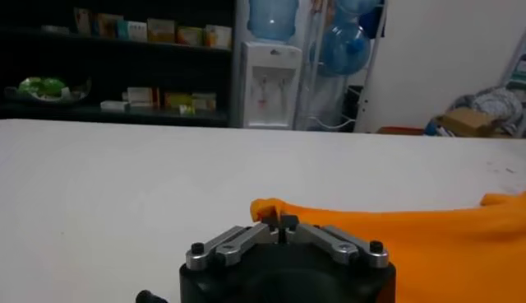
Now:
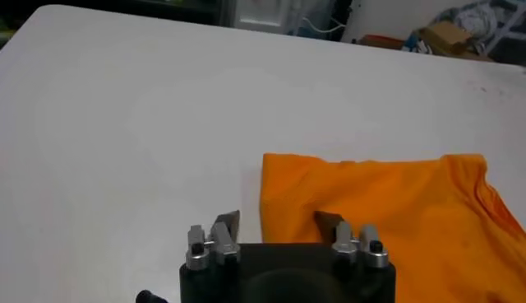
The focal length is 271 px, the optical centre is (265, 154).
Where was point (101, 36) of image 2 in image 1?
[28, 144]
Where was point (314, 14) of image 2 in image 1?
[324, 113]
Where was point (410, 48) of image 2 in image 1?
[430, 135]
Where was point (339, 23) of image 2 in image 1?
[348, 118]
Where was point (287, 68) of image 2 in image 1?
[234, 163]
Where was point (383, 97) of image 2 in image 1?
[359, 190]
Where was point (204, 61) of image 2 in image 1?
[131, 162]
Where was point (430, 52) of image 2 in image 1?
[453, 137]
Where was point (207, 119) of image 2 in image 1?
[79, 236]
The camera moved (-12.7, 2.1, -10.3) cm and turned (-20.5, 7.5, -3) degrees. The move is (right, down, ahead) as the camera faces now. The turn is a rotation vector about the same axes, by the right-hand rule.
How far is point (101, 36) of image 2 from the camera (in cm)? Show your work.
Match in image 1: (28, 144)
Lens distortion: small
Without the rotation = (28, 144) rotated by (20.5, -7.5, 3) degrees = (-69, 14)
Parallax in x = -69 − 101 = -170 px
Pixels from centre = -69 − 265 = -334 px
Depth = (focal length × move right − pixels from centre × move ahead) / parallax = (271 × (-12.7) − (-334) × (-10.3)) / (-170) = (-3441.7 − 3440.2) / (-170) = -6881.9 / (-170) = 40.5 cm
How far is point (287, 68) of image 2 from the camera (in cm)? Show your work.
Match in image 1: (234, 163)
Lens distortion: small
Without the rotation = (234, 163) rotated by (20.5, -7.5, 3) degrees = (196, 59)
Parallax in x = 196 − 287 = -91 px
Pixels from centre = 196 − 265 = -69 px
Depth = (focal length × move right − pixels from centre × move ahead) / parallax = (271 × (-12.7) − (-69) × (-10.3)) / (-91) = (-3441.7 − 710.7) / (-91) = -4152.4 / (-91) = 45.6 cm
